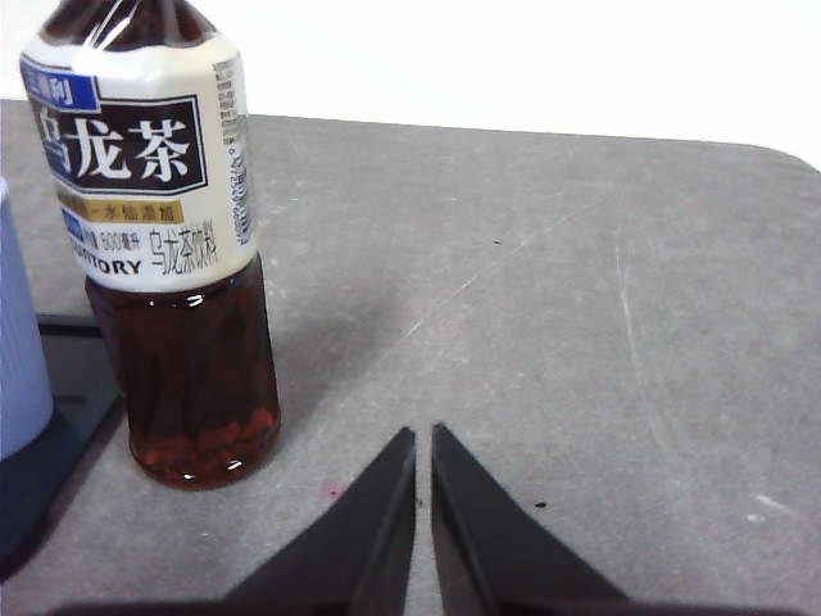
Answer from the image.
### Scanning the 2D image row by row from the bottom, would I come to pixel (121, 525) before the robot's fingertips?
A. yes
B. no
A.

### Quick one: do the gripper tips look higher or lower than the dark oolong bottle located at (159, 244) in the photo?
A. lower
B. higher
A.

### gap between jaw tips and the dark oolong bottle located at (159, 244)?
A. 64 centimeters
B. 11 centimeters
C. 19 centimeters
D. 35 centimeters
B.

